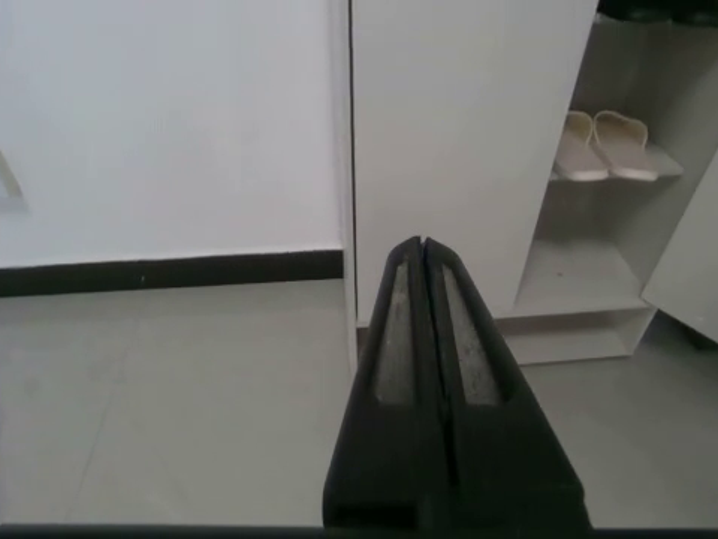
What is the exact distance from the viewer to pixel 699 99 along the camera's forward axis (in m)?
0.748

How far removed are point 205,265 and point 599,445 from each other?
2.904 ft

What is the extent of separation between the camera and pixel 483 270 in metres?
0.785

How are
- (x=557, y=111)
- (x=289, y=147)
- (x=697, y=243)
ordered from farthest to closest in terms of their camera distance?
(x=289, y=147) > (x=697, y=243) > (x=557, y=111)

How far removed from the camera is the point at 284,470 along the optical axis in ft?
2.759

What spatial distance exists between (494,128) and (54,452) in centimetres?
90.0

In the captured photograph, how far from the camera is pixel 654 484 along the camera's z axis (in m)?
0.814

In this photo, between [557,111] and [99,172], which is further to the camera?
[99,172]

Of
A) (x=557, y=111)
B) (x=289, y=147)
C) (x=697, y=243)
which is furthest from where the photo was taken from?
(x=289, y=147)

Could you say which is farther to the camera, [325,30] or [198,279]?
[198,279]

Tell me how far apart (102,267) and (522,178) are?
0.905 metres

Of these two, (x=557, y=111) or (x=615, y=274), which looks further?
(x=615, y=274)

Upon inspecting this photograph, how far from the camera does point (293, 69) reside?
867 mm

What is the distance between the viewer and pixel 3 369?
100.6cm

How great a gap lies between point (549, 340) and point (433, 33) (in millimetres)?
687

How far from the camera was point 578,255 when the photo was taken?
0.987m

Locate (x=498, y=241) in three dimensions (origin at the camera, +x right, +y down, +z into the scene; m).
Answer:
(0.218, -0.043, 0.753)

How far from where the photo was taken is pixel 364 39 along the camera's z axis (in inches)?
21.02

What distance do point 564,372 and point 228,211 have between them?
0.775m

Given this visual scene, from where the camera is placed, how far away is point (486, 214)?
0.714 m

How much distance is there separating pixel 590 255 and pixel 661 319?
25.6 centimetres

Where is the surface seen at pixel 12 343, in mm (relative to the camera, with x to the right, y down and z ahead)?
(-718, 154, 1047)

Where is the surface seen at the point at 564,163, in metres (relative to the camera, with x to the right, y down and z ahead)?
(0.329, -0.168, 0.767)
